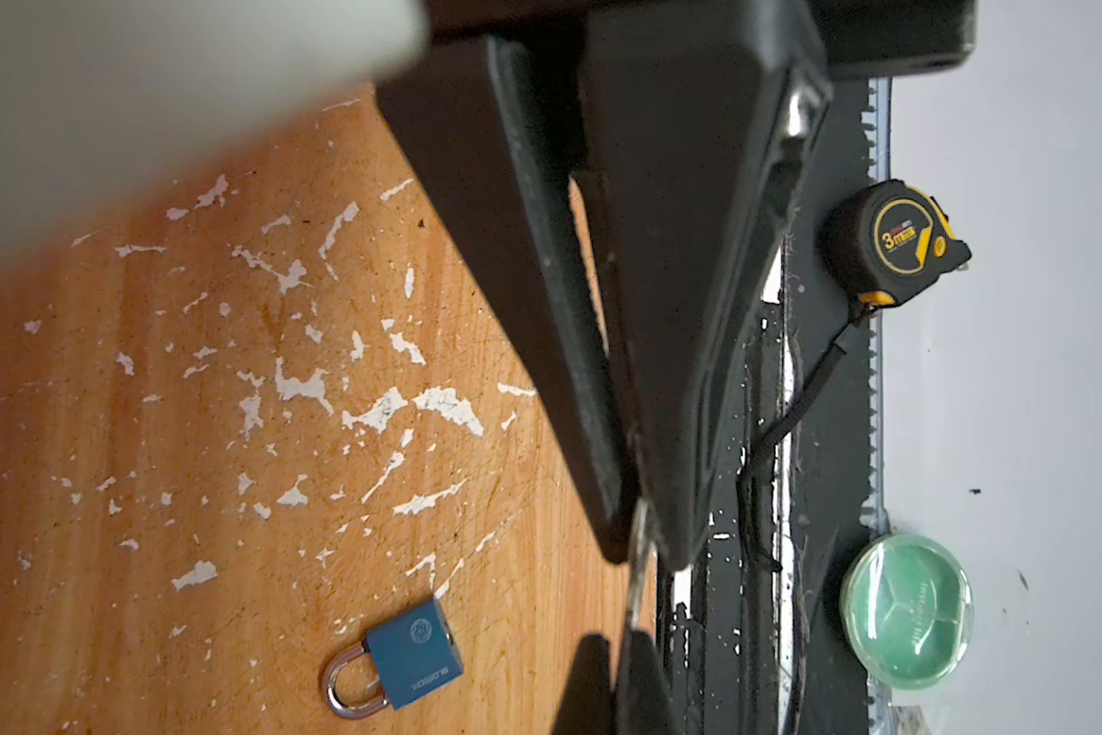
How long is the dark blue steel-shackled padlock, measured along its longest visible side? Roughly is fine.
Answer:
7 cm.
